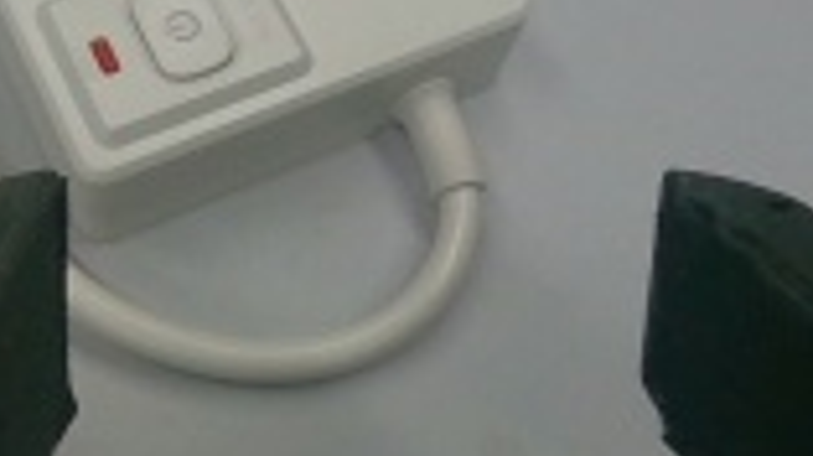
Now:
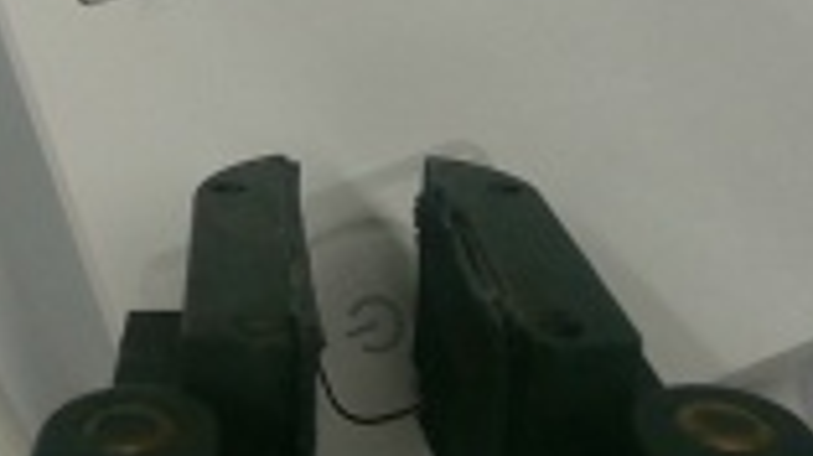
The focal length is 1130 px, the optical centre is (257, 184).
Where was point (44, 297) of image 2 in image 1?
out of view
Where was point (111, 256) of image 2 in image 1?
out of view
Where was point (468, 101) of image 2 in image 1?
out of view
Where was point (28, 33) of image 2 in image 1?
out of view
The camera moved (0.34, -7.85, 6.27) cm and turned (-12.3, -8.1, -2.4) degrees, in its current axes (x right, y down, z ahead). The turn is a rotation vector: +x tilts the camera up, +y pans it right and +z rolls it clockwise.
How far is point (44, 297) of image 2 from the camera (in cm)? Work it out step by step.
In image 1: out of view, so can't triangulate
Depth by eye ≈ 14.1 cm
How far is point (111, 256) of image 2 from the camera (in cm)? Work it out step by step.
In image 1: out of view, so can't triangulate
Depth by eye ≈ 11.5 cm
